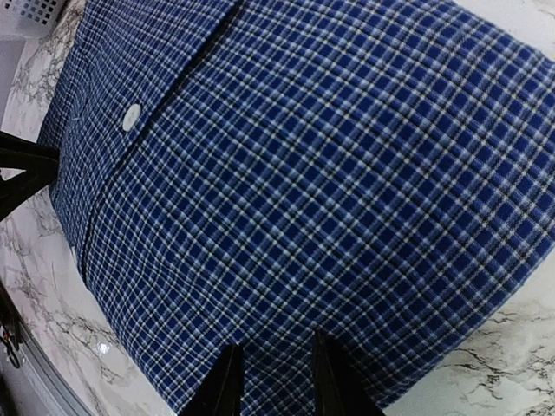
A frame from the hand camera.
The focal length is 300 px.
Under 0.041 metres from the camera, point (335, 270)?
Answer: no
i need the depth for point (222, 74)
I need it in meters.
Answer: 0.112 metres
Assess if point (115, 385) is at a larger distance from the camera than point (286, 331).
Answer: yes
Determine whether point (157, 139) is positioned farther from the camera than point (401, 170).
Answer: yes
